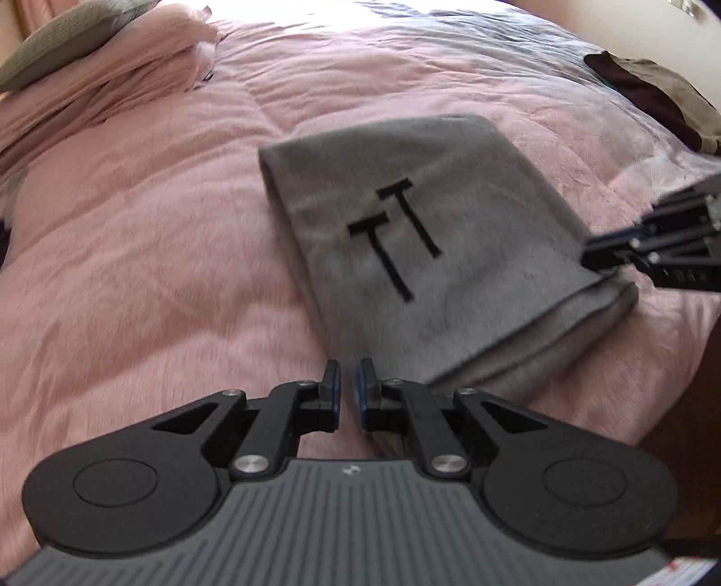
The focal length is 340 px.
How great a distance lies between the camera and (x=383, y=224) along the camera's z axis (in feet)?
0.666

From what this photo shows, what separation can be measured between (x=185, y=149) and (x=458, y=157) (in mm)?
335

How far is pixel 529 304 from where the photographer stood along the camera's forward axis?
0.173m

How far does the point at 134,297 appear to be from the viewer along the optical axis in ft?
0.708

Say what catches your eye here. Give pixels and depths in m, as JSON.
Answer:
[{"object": "pink bedspread", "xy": [157, 270], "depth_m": 0.228}, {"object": "grey garment", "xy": [451, 292], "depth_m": 0.177}]

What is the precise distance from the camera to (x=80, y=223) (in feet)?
1.044

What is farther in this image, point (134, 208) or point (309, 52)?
point (309, 52)

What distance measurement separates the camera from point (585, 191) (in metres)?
0.270

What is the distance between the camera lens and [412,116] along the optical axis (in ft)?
1.186

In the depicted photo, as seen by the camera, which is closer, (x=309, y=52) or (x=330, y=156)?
(x=330, y=156)

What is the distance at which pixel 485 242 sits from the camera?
20.2cm

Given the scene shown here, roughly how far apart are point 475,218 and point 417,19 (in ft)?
2.915

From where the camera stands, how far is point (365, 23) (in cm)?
72.1

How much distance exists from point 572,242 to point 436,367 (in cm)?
15.6

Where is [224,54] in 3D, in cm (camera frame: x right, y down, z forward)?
(-31.5, -58.2, 64.8)

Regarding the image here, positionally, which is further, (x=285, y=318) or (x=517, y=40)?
(x=517, y=40)

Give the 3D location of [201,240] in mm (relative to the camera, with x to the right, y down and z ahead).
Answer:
(-116, -37, 243)

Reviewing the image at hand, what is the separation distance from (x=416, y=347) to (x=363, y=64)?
0.511m
